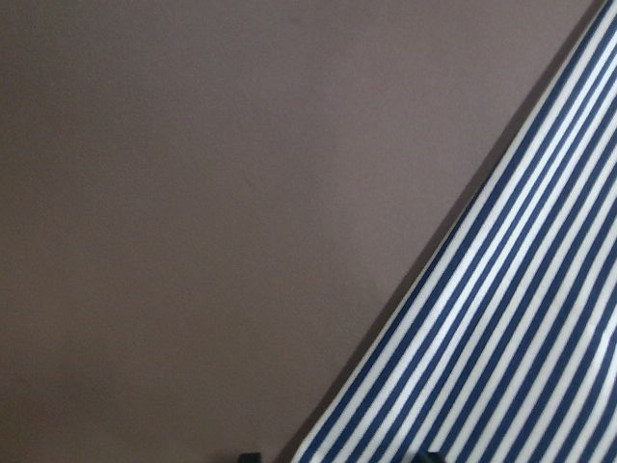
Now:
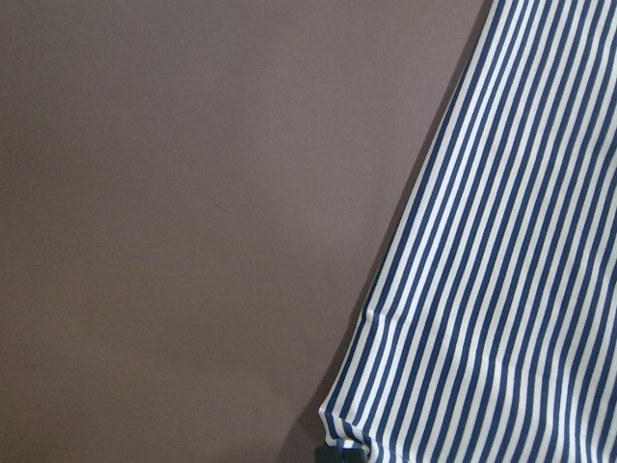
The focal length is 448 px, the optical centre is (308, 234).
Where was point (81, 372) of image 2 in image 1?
[45, 358]
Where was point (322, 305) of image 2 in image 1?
[358, 322]
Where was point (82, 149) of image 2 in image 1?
[93, 84]
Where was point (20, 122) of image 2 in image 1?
[25, 41]
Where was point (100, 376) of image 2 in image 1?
[68, 367]
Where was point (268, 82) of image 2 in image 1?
[331, 36]
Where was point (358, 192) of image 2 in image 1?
[423, 188]
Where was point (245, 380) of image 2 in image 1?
[246, 402]
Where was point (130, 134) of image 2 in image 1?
[153, 75]
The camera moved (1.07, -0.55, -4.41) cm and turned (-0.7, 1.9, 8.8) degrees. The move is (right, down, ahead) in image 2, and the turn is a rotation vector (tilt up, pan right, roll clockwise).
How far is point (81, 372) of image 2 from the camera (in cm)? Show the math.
Match in image 1: (45, 358)
Lens distortion: small
Corrected for the turn = (45, 358) rotated by (0.7, -1.9, -8.8) degrees = (48, 395)
Disparity in x = 48 - 81 = -33 px
Pixels from centre = 48 - 308 = -260 px
Depth = (focal length * move right - pixels from centre * move ahead) / disparity = (448 * 1.07 - (-260) * (-4.41)) / (-33) = (479.36 - 1146.6) / (-33) = -667.24 / (-33) = 20.2 cm
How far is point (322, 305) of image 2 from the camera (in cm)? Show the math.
Match in image 1: (358, 322)
Lens distortion: small
Corrected for the turn = (358, 322) rotated by (0.7, -1.9, -8.8) degrees = (355, 309)
Disparity in x = 355 - 322 = 33 px
Pixels from centre = 355 - 308 = 47 px
Depth = (focal length * move right - pixels from centre * move ahead) / disparity = (448 * 1.07 - 47 * (-4.41)) / 33 = (479.36 - (-207.27)) / 33 = 686.63 / 33 = 20.8 cm
